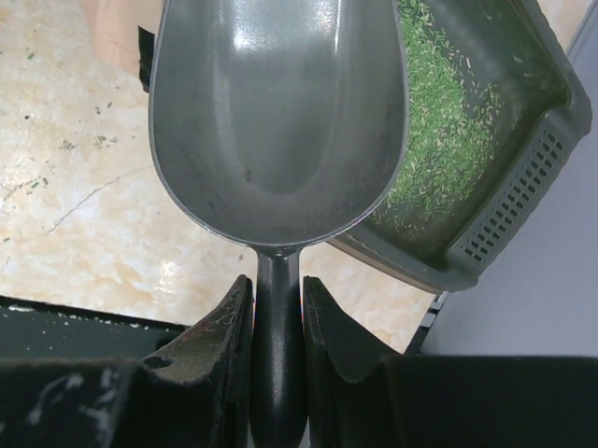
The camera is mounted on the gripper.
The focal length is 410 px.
**Tell me: pixel column 213, row 52 or pixel column 466, row 176, which is nearer the camera?**
Pixel column 213, row 52 is nearer.

**Could you work out the distance between pixel column 529, row 88 and pixel column 219, row 105 in millimetres?**
Approximately 407 mm.

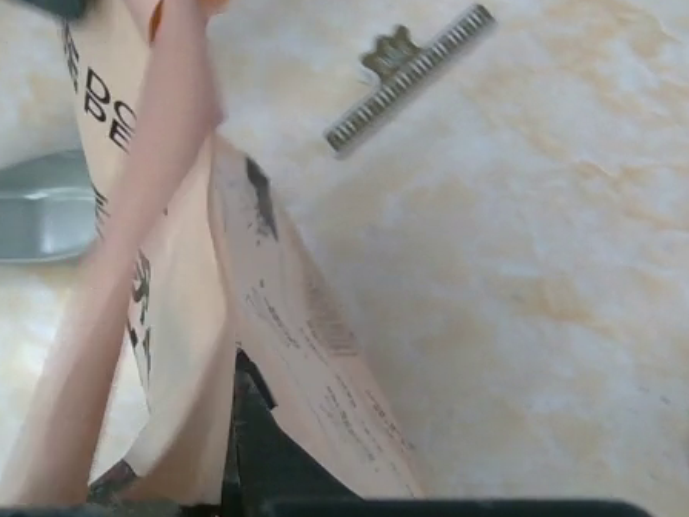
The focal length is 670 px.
**Could you work out the distance between pixel column 412, row 254 and pixel column 548, row 319 in millimetres?**
Approximately 91 mm.

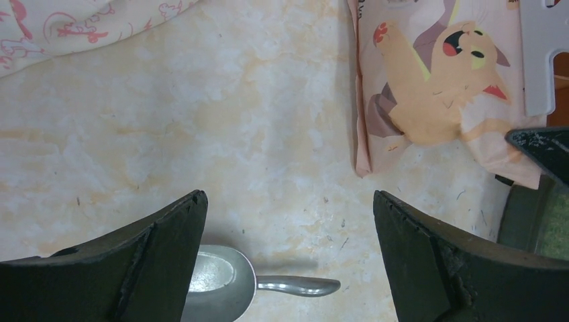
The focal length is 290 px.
**Could you work out the distance between pixel column 190, row 133 and pixel column 521, row 139 in millimetres?**
Approximately 331 mm.

